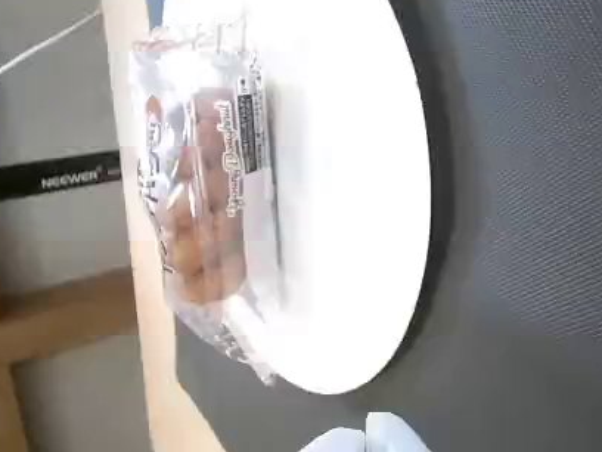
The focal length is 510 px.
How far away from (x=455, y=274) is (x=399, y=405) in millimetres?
53

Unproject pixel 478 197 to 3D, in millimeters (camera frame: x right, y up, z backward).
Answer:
(43, 7, -132)

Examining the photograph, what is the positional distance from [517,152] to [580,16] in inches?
1.15

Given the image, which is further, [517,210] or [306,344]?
[306,344]

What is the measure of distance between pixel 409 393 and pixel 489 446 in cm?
2.6

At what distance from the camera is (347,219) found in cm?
16.6

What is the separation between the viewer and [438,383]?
0.154 metres

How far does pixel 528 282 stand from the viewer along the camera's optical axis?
0.128m

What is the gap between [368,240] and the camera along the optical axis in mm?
160

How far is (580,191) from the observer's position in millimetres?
115

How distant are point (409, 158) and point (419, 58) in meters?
0.025

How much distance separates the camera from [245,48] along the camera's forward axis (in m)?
0.175

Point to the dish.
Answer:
(359, 149)

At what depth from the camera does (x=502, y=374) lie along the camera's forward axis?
0.454 feet

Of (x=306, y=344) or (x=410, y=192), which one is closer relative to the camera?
(x=410, y=192)

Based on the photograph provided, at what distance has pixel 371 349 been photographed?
0.543ft

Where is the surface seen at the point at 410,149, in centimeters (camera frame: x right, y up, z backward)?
(2.8, 2.0, -13.7)

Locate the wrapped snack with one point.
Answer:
[204, 210]
